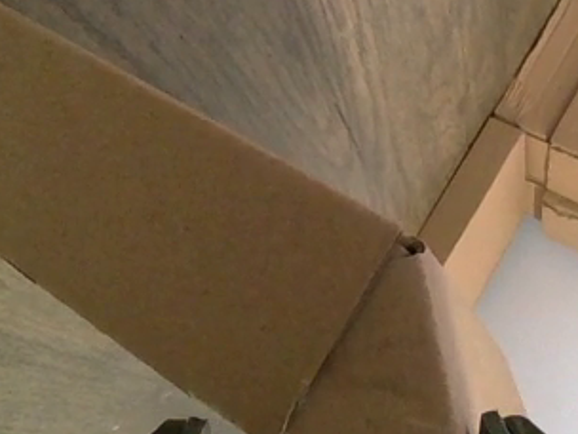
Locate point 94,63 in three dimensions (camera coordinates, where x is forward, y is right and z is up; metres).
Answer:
(0.112, -0.029, 0.023)

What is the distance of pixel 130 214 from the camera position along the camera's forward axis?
0.102 meters

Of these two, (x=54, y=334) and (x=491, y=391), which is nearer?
(x=491, y=391)

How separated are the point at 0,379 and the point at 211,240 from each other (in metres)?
0.183

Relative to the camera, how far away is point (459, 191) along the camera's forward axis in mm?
584

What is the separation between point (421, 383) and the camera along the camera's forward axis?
0.284ft

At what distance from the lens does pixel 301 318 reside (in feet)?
0.301

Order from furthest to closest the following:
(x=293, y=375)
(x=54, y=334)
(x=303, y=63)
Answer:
(x=303, y=63) → (x=54, y=334) → (x=293, y=375)

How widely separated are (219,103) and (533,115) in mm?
391

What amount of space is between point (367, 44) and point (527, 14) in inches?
10.34

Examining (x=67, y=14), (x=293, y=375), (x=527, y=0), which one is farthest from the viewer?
(x=527, y=0)

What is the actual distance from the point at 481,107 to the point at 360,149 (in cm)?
20.3

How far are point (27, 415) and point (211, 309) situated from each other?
0.206 meters

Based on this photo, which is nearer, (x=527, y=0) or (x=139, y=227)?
(x=139, y=227)

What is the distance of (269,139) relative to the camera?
1.063 ft

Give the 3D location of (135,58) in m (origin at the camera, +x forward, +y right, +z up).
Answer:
(0.232, -0.047, 0.049)

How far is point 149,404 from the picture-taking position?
13.58 inches

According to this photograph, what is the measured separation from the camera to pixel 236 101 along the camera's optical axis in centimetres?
28.9

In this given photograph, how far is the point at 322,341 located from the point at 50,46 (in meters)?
0.062

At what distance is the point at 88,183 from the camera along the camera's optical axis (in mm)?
105

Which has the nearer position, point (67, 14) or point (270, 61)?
point (67, 14)

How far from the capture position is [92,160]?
106mm

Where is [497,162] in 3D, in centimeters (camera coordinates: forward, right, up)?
(58.3, 16.6, 4.3)
